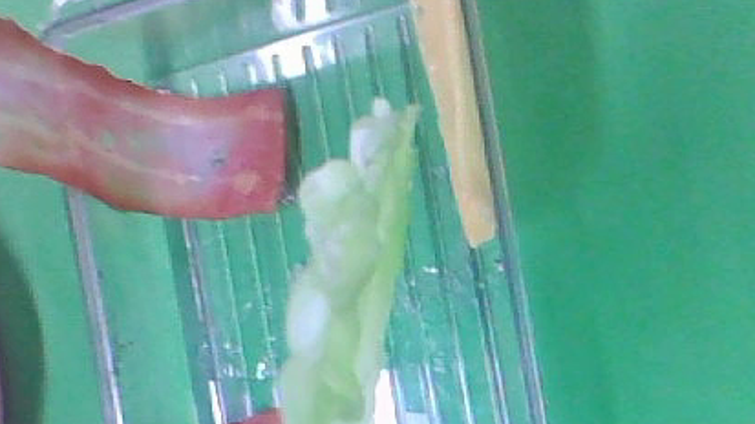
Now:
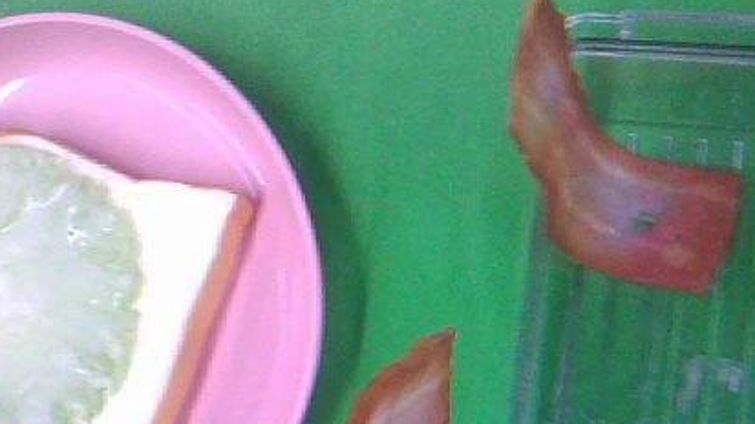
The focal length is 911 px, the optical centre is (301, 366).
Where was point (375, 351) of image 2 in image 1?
[57, 349]
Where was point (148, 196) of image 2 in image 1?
out of view
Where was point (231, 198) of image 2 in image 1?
out of view
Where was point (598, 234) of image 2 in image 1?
[179, 184]
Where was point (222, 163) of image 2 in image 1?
out of view
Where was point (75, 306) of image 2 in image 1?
out of view
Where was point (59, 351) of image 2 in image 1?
out of view
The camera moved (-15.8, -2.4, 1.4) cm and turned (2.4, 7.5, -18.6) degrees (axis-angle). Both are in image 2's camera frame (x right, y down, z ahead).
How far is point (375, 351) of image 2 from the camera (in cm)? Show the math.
In image 1: (57, 349)
Lens distortion: small
With the camera's turn undone = (57, 349) rotated by (-2.4, -7.5, 18.6) degrees = (-60, 287)
Parallax in x = -60 - 375 = -435 px
Pixels from centre = -60 - 301 = -361 px
Depth = (focal length · move right - pixels from centre · move ahead) / parallax = (911 · (-15.8) - (-361) · 1.4) / (-435) = (-14393.8 - (-505.4)) / (-435) = -13888.4 / (-435) = 31.9 cm
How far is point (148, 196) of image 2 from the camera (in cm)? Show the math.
In image 1: out of view, so can't triangulate
Depth ≈ 31.8 cm
